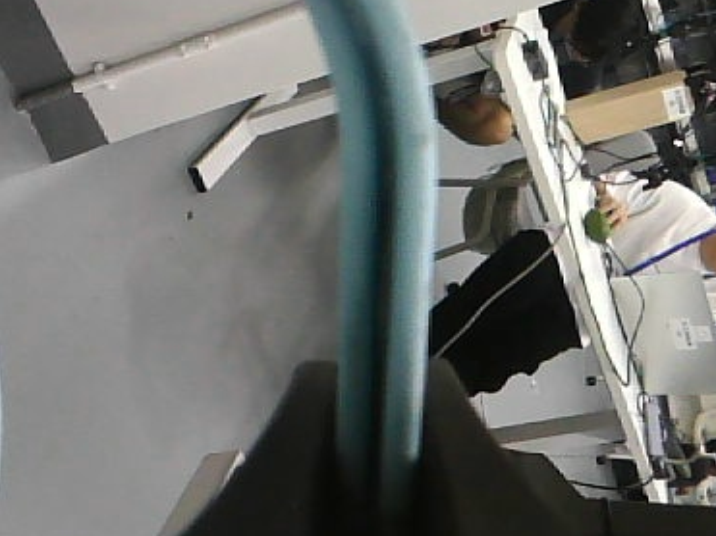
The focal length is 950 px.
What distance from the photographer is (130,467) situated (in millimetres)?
1642

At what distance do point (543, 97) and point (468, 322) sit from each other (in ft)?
2.674

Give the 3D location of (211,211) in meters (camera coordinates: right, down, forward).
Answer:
(-0.309, -0.121, 2.017)

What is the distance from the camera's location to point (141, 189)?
179.6cm

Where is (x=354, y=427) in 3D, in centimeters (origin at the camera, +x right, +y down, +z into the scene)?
(0.0, 1.5, 9.1)

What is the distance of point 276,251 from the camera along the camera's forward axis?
228.4 centimetres

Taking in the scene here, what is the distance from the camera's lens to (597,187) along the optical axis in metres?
2.320

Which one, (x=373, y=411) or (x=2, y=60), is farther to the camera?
(x=2, y=60)

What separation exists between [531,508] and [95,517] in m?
1.569

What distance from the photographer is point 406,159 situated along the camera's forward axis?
0.090 metres

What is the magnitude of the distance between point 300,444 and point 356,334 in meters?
0.015

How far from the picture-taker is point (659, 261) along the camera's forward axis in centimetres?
249.5

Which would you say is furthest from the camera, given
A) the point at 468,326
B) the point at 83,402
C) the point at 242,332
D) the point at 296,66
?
the point at 468,326

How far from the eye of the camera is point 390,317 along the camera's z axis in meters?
0.097

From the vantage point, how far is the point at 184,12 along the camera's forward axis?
139.8 centimetres

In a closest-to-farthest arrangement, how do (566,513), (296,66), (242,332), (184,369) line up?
(566,513) → (296,66) → (184,369) → (242,332)

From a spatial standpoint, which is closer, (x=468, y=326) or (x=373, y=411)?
(x=373, y=411)

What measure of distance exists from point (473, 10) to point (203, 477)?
97.0cm

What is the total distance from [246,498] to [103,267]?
1631 millimetres

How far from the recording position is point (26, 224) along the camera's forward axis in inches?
59.00

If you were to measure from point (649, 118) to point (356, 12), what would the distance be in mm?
2201

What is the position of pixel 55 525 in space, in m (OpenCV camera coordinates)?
(-0.445, 0.376, 1.463)

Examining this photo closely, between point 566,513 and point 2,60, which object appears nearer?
point 566,513
